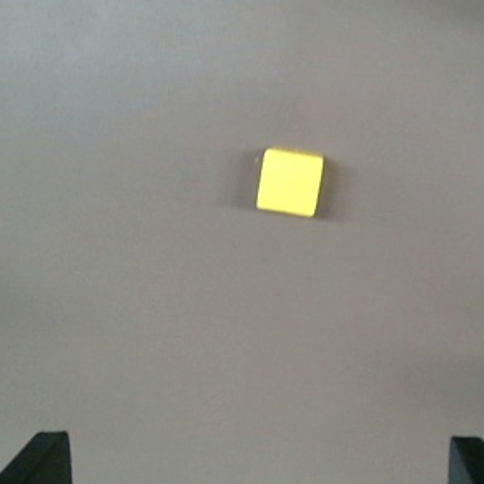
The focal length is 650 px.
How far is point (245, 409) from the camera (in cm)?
63.4
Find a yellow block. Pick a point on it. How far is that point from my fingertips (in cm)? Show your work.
Where the fingertips would meet: pixel (266, 453), depth: about 16.4 cm
Yellow block: pixel (291, 173), depth: about 54.7 cm
Forward = object depth - fingertip depth = 54.7 - 16.4 = 38.3 cm
Right of the fingertips: about -0.3 cm
Down from the fingertips: about -9.8 cm
Total distance = sqrt(forward^2 + right^2 + down^2) = sqrt(38.3^2 + (-0.3)^2 + (-9.8)^2) = 39.5 cm
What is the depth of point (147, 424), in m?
0.642
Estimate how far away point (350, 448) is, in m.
0.635
